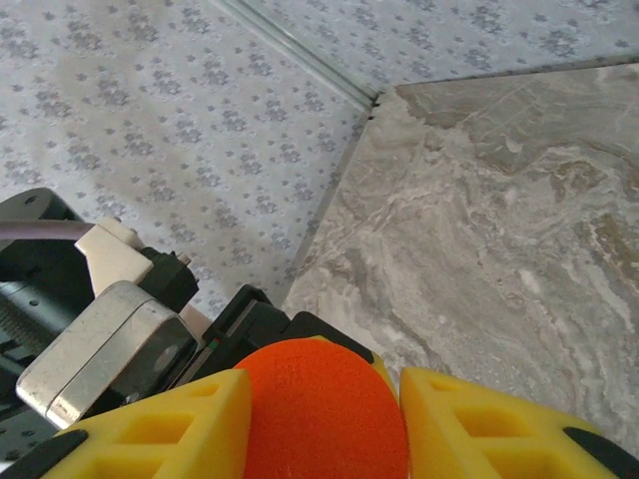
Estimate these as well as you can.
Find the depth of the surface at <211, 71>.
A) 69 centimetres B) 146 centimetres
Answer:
A
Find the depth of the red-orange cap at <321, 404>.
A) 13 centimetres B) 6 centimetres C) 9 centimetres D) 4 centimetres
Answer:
C
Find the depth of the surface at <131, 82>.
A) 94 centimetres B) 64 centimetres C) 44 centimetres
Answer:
B
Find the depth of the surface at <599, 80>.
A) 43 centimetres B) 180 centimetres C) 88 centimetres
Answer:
A
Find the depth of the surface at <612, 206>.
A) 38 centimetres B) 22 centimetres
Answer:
A
